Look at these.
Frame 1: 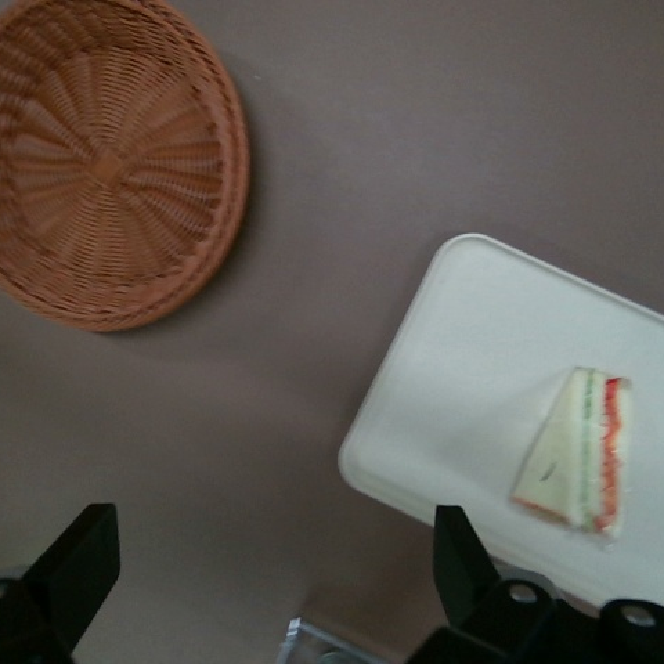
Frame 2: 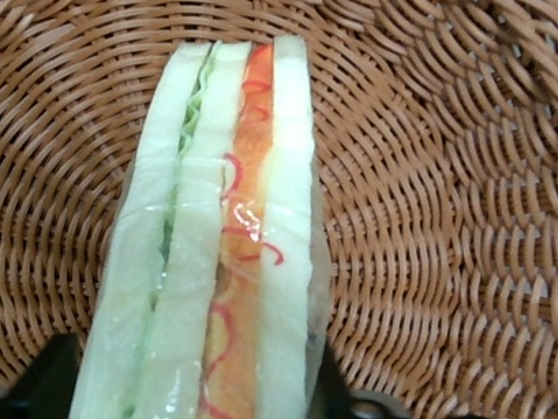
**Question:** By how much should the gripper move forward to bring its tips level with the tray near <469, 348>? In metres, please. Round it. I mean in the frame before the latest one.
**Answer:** 0.33 m.

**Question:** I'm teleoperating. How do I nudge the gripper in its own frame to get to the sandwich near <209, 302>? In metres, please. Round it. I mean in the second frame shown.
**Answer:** Right: 0.01 m / up: 0.03 m / back: 0.04 m.

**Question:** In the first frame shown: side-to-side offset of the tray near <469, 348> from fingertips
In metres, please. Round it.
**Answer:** Right: 0.15 m.

